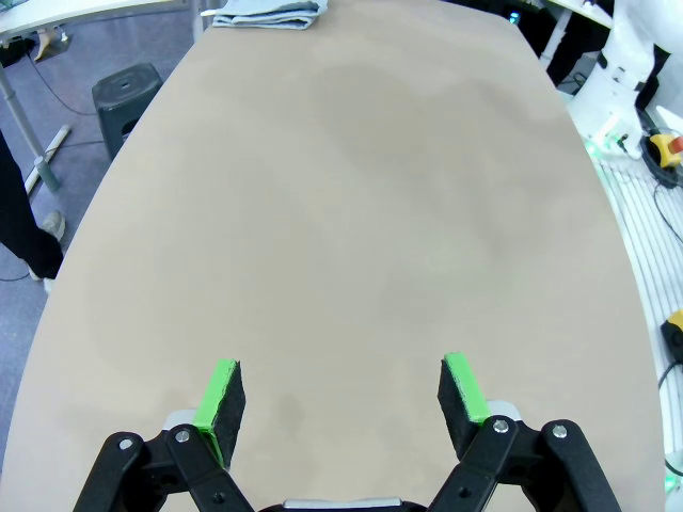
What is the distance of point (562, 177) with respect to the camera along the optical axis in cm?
42.0

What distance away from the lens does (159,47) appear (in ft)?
6.875

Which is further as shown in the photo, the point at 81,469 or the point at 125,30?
the point at 125,30

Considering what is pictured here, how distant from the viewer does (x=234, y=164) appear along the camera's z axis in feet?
1.226

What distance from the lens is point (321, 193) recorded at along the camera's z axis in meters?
0.363

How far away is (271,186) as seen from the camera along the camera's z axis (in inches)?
14.26

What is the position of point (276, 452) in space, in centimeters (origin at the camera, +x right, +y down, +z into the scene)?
(-4.3, 13.1, 24.2)

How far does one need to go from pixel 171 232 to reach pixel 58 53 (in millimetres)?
3117

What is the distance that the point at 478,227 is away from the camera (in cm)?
36.1

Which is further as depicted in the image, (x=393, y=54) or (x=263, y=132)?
(x=393, y=54)

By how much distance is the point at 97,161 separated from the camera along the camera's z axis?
154.5 cm

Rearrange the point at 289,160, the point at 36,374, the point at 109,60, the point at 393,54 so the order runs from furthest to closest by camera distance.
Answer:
the point at 109,60
the point at 393,54
the point at 289,160
the point at 36,374

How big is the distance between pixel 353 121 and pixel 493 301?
252 millimetres

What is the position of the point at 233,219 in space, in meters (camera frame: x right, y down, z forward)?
(-0.096, -0.039, 0.339)

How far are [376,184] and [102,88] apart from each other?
4.383 ft

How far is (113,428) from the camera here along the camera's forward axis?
0.233m

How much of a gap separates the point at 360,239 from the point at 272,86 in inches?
9.86

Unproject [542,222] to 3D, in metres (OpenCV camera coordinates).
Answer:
(0.218, -0.043, 0.375)

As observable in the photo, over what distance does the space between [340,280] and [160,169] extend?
22.2cm

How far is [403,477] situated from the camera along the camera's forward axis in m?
0.239

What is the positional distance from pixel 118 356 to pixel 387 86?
1.437ft

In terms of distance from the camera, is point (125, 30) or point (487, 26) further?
point (125, 30)

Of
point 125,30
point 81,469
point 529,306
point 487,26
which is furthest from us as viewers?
point 125,30
